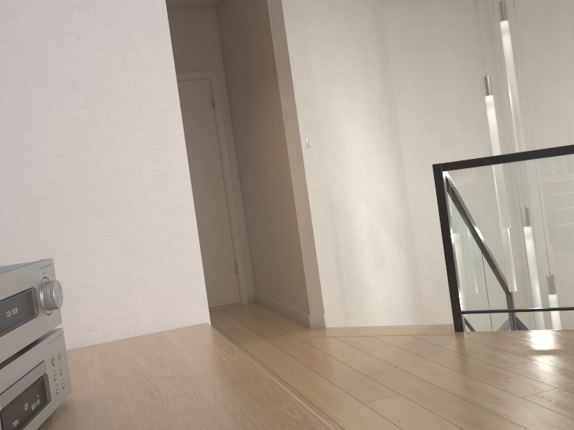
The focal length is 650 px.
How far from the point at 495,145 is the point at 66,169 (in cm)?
405

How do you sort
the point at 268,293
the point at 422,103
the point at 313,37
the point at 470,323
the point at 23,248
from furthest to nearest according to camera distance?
the point at 422,103, the point at 268,293, the point at 313,37, the point at 470,323, the point at 23,248

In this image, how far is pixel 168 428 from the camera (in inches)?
25.5

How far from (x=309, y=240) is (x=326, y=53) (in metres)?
1.52

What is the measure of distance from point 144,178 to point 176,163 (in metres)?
0.06

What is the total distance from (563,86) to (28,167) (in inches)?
225

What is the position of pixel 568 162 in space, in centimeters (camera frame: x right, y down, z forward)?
(152, -28, 348)

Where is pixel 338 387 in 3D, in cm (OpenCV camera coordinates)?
(25, 82, 311)

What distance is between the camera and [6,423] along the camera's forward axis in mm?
606

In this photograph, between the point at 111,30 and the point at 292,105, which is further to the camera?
the point at 292,105

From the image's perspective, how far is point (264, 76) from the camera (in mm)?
4709

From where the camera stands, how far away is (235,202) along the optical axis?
19.3 feet

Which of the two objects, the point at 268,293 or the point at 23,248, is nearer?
the point at 23,248

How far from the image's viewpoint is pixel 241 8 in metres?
5.04

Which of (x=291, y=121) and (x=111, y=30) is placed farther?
(x=291, y=121)

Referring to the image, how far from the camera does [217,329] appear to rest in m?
4.92

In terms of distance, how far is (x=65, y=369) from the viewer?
791 mm

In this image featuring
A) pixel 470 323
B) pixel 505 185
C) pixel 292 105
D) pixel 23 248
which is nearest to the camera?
pixel 23 248

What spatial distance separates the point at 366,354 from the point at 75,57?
2835 millimetres

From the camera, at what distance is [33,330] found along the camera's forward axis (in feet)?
2.32

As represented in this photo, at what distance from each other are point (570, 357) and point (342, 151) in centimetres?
246

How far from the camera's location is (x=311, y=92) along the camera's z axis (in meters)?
4.62

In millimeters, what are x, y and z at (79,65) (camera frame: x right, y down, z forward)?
(-358, -260, 1117)
